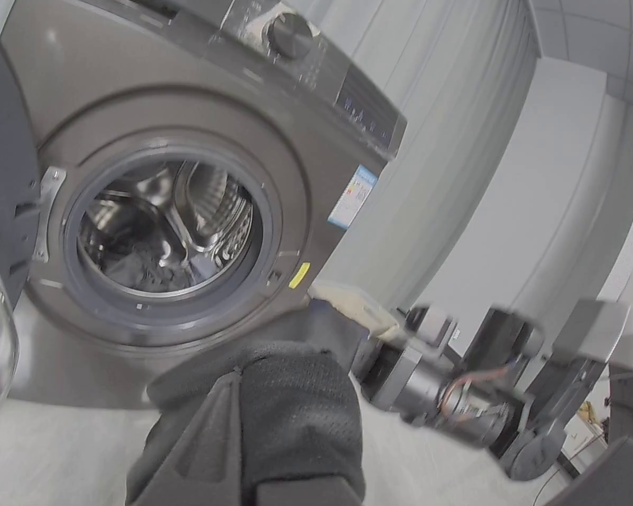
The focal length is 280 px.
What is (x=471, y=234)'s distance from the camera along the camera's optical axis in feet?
7.713

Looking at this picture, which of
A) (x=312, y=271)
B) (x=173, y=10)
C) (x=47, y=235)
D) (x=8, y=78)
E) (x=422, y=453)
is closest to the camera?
(x=8, y=78)

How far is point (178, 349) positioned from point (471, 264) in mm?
2459

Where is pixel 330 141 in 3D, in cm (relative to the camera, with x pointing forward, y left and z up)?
(40.4, -2.7, 16.9)

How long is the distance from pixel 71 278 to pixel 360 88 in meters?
0.515

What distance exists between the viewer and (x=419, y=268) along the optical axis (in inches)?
87.81

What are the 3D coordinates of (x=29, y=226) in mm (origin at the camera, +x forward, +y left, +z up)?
(180, 289, 22)

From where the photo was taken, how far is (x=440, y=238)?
7.154 feet

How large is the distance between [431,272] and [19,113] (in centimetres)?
264.6

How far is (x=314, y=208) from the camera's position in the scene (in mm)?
463

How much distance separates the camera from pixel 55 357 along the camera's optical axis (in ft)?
1.016

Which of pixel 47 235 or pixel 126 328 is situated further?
pixel 126 328

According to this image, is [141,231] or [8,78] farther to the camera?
[141,231]

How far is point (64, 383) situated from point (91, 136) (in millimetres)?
465

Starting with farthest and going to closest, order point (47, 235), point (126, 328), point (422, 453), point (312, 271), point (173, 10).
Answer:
point (422, 453), point (312, 271), point (126, 328), point (47, 235), point (173, 10)

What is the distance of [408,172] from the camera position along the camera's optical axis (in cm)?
148.4

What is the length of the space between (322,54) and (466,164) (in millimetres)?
1888

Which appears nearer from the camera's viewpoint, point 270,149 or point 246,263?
point 270,149

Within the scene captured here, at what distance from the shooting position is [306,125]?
364 millimetres

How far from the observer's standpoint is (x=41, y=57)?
13.7cm

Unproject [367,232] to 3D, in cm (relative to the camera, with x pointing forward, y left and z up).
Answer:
(154.8, -28.2, 11.3)

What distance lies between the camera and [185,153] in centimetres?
29.2

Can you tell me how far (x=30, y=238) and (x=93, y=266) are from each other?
0.577 feet
